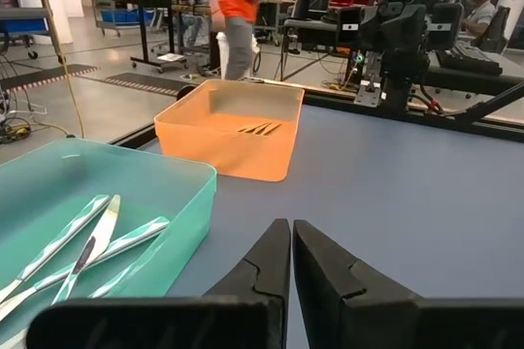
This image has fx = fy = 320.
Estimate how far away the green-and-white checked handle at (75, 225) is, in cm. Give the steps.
Physical size ≈ 11.5 cm
Endpoints: (21, 279), (106, 195)
Size in the image = √((106 - 21)² + (279 - 195)²) = 120 px
Depth = focal length · physical size / size in the image = 320 · 11.5 / 120 = 30.7 cm
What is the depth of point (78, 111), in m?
2.77
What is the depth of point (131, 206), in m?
0.34
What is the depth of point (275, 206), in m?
0.37
